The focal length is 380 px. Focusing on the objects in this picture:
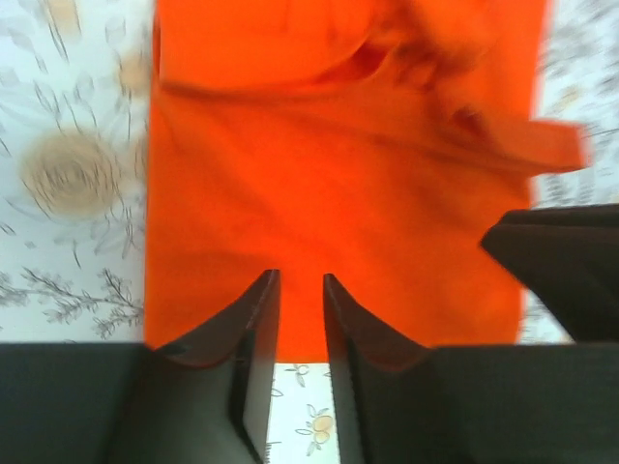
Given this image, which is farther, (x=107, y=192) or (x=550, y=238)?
(x=107, y=192)

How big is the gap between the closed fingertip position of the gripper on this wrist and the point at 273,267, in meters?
0.049

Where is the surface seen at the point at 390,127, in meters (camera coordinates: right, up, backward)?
(0.045, 0.055, -0.193)

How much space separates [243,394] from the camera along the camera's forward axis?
0.057m

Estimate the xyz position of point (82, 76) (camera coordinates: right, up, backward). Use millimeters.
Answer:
(-96, 70, -165)

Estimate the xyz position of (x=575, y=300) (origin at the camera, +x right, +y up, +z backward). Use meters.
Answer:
(0.095, -0.022, -0.130)

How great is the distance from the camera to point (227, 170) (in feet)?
0.580

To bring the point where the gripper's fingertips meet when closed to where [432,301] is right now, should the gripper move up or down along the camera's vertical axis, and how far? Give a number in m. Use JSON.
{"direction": "down", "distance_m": 0.022}

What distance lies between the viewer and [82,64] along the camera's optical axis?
0.538ft

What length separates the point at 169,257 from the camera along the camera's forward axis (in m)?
0.179

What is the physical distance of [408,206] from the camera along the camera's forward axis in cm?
21.4

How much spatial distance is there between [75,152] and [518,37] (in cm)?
25.2

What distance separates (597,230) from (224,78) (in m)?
0.149

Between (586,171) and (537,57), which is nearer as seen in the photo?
(537,57)

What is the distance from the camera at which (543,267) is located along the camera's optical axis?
0.135 meters

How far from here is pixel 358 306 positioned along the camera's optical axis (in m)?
0.105

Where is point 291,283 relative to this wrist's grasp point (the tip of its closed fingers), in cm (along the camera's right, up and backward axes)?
(-0.4, -0.7, -5.2)

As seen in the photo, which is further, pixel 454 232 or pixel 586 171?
pixel 586 171

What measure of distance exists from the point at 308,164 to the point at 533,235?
0.104 meters

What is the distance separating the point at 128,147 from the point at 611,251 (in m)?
0.191

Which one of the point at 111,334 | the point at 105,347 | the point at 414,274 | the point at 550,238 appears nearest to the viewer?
the point at 105,347

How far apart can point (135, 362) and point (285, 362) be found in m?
0.190

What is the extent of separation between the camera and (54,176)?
0.168 m

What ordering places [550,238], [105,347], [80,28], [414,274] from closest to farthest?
[105,347]
[550,238]
[80,28]
[414,274]

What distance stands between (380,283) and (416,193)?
5.5cm

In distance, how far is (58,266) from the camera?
17.5cm

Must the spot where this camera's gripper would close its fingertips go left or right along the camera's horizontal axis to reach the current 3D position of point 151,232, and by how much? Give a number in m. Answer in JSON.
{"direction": "left", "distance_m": 0.069}
